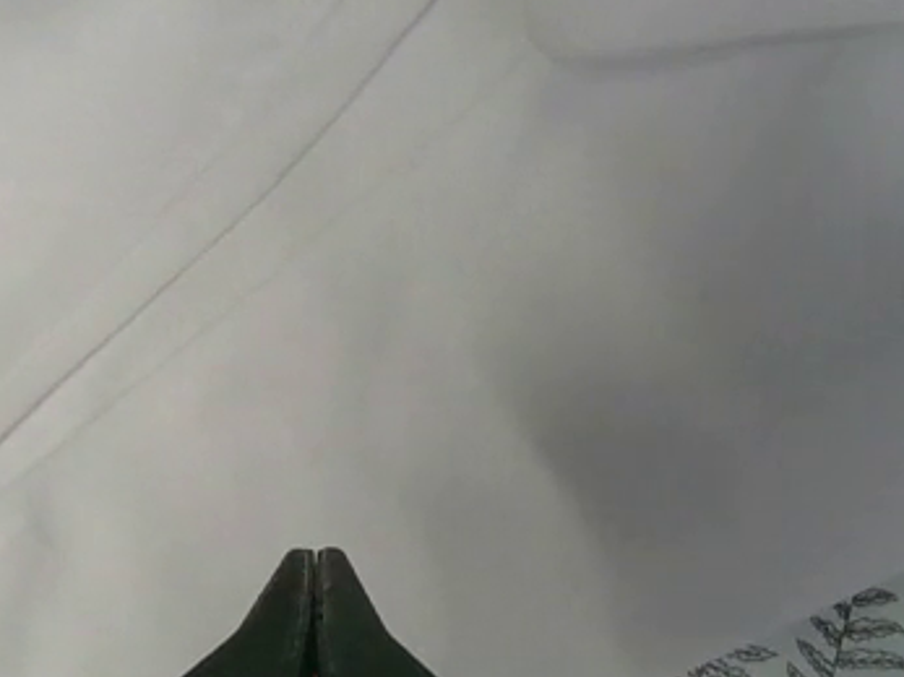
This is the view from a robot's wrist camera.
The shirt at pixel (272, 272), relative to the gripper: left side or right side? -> Going by the photo, left.
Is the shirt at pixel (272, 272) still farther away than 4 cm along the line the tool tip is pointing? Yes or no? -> Yes.
